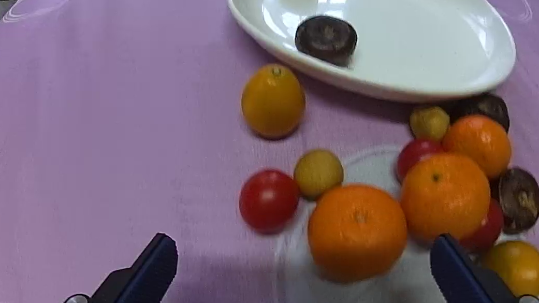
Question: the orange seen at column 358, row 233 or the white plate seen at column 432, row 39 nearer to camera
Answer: Pretty sure it's the orange.

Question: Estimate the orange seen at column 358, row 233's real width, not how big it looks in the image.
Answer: Approximately 43 mm.

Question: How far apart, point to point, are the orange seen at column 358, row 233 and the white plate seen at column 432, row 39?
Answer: About 208 mm apart.

